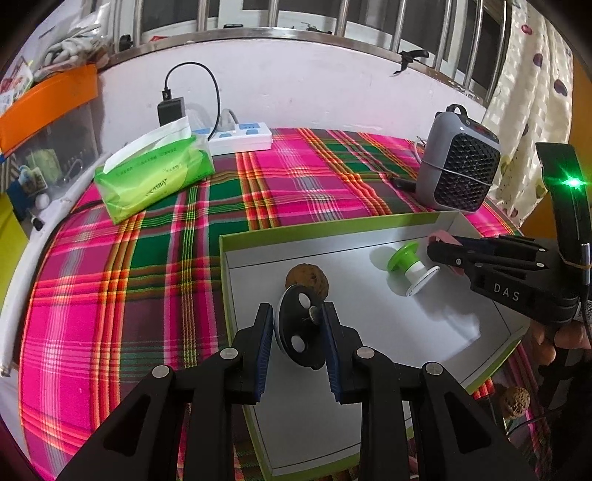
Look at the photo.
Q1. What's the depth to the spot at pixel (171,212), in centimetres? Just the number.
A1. 20.5

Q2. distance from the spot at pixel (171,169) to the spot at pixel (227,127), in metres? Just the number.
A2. 0.149

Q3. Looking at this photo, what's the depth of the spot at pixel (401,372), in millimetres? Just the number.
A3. 67

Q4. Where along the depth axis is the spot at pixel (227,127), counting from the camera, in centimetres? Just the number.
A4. 31.0

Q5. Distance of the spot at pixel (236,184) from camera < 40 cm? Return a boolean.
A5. True

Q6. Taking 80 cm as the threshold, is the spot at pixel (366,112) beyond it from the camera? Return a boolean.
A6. False

